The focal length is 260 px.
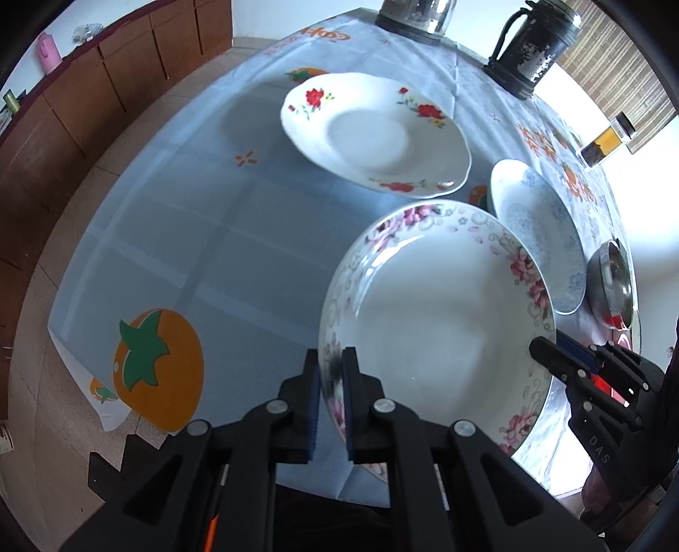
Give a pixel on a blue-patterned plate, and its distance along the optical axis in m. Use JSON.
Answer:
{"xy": [539, 229], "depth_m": 0.229}

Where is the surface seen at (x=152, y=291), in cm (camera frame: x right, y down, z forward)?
(-13.0, 0.1, 15.6)

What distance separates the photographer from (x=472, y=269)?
0.161 metres

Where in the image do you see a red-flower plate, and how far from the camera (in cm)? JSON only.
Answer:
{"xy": [377, 136], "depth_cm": 21.7}

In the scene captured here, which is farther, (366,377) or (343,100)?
(343,100)

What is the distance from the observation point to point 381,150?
21.3 cm

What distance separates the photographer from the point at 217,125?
199 mm

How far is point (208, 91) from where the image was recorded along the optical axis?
212 millimetres

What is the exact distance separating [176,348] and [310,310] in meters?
0.098

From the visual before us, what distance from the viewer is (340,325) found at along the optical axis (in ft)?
0.419

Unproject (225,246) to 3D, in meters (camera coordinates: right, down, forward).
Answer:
(-0.076, -0.032, 0.173)

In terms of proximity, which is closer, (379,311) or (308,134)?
(379,311)

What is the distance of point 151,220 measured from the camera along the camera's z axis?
0.550 ft

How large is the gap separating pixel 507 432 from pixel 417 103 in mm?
315

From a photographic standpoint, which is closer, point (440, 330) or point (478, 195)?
point (440, 330)

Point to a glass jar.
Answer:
(611, 136)

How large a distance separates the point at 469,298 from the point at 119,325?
25.5 cm

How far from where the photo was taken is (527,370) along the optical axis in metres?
0.144

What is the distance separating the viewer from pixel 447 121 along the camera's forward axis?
21.1 cm

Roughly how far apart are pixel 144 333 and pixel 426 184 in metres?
0.243
